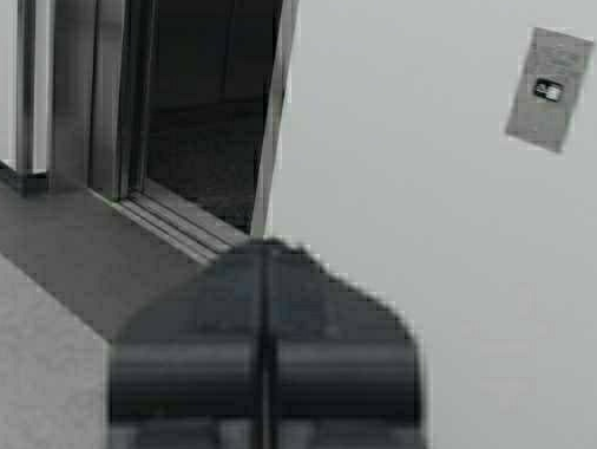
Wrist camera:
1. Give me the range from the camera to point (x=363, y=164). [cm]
173.3 cm
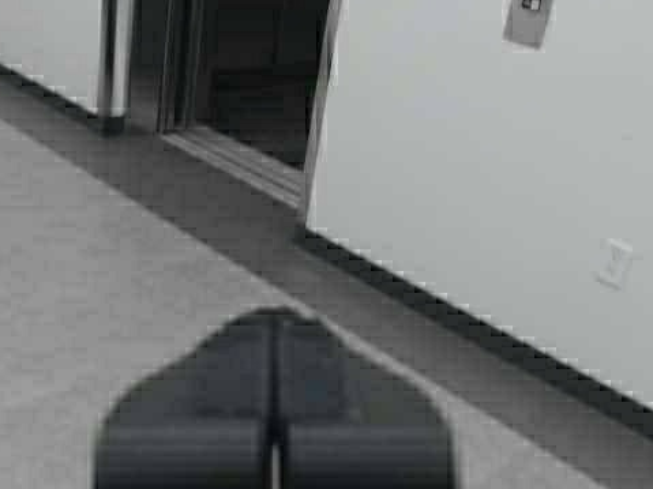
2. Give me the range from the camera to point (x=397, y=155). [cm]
270.3 cm
